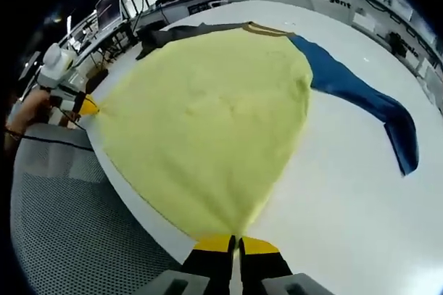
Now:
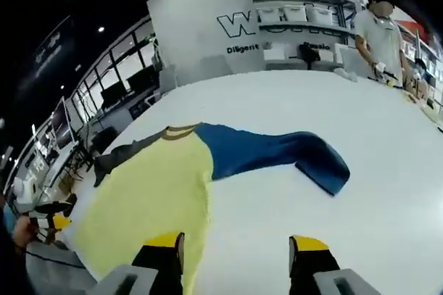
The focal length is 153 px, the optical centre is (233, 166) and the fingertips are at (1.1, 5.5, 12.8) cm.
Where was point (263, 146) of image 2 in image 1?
[362, 87]
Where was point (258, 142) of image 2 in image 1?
[357, 82]
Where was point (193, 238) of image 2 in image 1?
[279, 139]
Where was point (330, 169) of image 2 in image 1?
[406, 150]
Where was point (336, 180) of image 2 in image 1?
[407, 163]
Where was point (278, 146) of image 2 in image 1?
[376, 98]
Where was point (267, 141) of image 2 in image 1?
[366, 87]
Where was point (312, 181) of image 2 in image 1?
[393, 151]
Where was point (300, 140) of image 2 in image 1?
[397, 107]
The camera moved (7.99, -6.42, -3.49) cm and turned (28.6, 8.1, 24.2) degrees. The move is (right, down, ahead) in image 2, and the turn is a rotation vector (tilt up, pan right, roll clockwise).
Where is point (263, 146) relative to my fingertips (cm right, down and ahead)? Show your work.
Match in image 1: (362, 87)
Lens distortion: too large to triangulate
Estimated depth ≈ 28.4 cm
Right of the camera ≈ 5.7 cm
Down from the camera ≈ -3.8 cm
From the fingertips = (right, down, depth) − fingertips = (5.7, -3.8, 28.4) − (1.1, 5.5, 12.8) = (4.6, -9.3, 15.6) cm
If I closed now, would that point be between the fingertips? no
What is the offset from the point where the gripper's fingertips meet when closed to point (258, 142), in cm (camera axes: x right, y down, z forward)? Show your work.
Match in image 1: (357, 82)
Lens distortion: too large to triangulate
Estimated depth ≈ 30.0 cm
Right of the camera = (x − centre x) × depth / focal length = (258 − 233) × 30.0 / 153 = 4.9 cm
Down from the camera = (y − centre y) × depth / focal length = (142 − 166) × 30.0 / 153 = -4.7 cm
From the fingertips = (right, down, depth) − fingertips = (4.9, -4.7, 30.0) − (1.1, 5.5, 12.8) = (3.8, -10.2, 17.2) cm
If I closed now, would that point be between the fingertips? no
